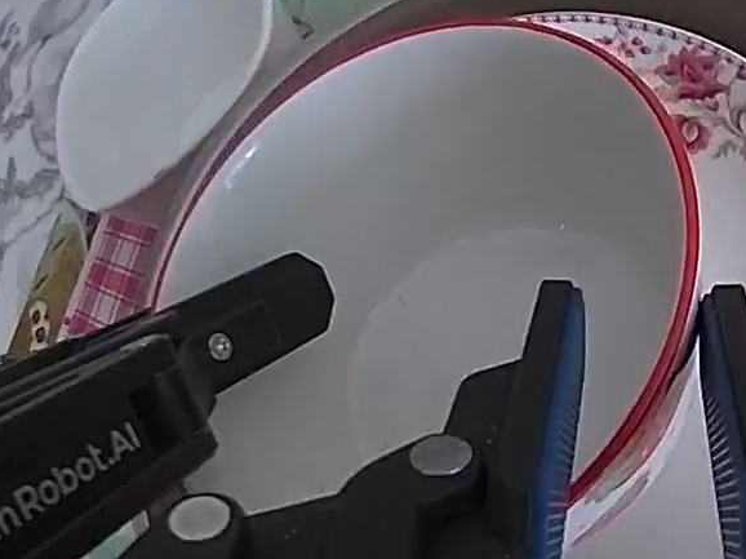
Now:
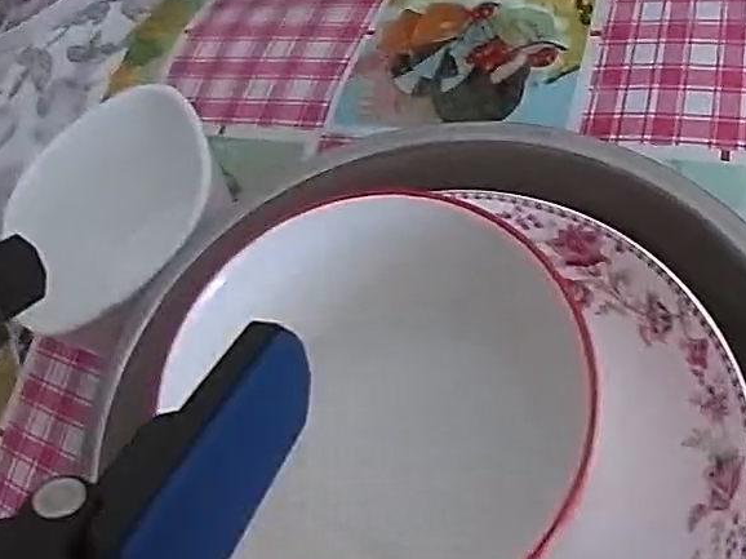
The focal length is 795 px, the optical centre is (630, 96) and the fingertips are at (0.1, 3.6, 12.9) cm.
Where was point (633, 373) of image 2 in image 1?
out of view
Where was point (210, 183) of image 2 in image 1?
[272, 28]
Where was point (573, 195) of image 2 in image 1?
[687, 15]
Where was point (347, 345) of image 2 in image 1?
[422, 207]
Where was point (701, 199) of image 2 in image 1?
out of view
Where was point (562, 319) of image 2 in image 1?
[672, 154]
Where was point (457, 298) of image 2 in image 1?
[548, 146]
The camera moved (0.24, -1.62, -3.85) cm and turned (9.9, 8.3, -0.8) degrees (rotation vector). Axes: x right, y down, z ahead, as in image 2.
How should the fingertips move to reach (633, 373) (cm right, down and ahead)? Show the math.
In image 1: out of view, so can't triangulate
Depth ≈ 22.7 cm
Right of the camera ≈ 0.1 cm
Down from the camera ≈ 8.3 cm
Offset = (right, down, depth) − fingertips = (0.1, 8.3, 22.7) − (0.1, 3.6, 12.9) = (0.0, 4.7, 9.8) cm
Would closing now pinch that exact spot? no
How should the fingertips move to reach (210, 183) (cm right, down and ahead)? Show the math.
In image 1: (272, 28)
Lens distortion: too large to triangulate
Depth ≈ 26.3 cm
Right of the camera ≈ -15.5 cm
Down from the camera ≈ 3.2 cm
Offset = (right, down, depth) − fingertips = (-15.5, 3.2, 26.3) − (0.1, 3.6, 12.9) = (-15.6, -0.4, 13.4) cm
Would closing now pinch that exact spot? no
